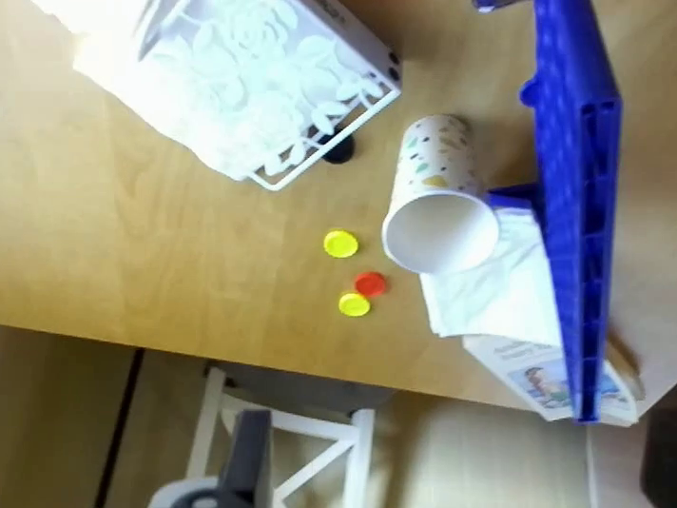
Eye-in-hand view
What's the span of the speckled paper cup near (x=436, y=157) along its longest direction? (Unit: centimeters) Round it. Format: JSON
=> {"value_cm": 13}
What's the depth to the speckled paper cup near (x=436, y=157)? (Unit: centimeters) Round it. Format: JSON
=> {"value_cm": 53}
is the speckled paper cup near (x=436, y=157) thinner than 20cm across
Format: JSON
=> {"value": true}
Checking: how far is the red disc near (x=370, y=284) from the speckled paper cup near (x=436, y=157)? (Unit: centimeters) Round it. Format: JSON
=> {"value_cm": 23}
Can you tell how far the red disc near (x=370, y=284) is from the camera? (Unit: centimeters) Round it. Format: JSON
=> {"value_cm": 74}
